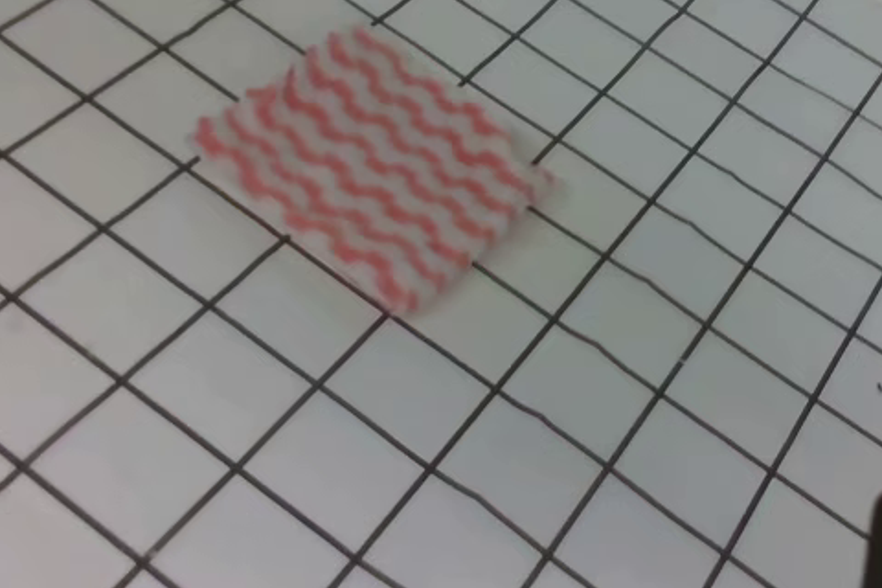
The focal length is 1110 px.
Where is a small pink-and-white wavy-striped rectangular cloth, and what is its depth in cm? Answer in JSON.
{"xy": [373, 164], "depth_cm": 41.9}
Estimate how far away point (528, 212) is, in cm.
43.3
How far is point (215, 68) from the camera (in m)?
0.435
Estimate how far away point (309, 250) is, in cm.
39.8
